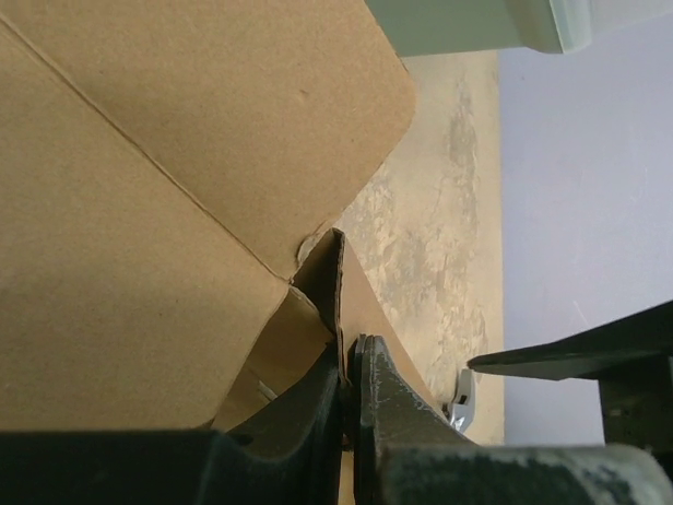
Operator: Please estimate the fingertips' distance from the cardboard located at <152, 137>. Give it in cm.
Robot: 8.8 centimeters
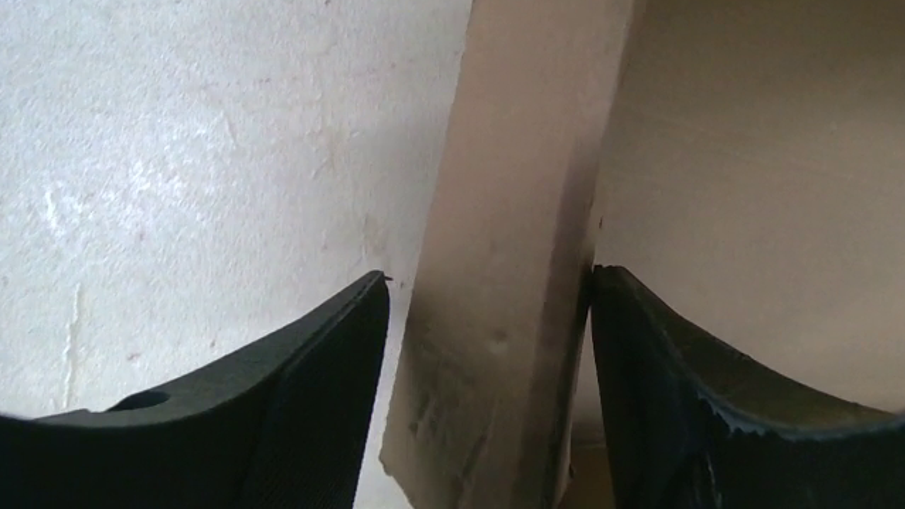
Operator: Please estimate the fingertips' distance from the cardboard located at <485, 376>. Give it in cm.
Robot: 3.2 centimeters
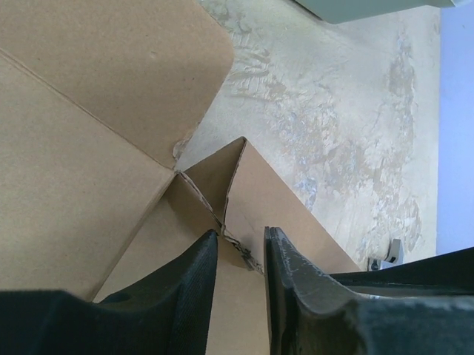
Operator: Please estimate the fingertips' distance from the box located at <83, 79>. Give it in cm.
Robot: 8.9 centimeters
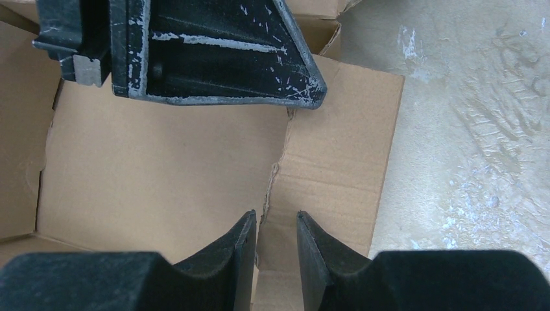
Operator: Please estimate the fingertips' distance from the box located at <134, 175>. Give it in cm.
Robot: 16.1 centimeters
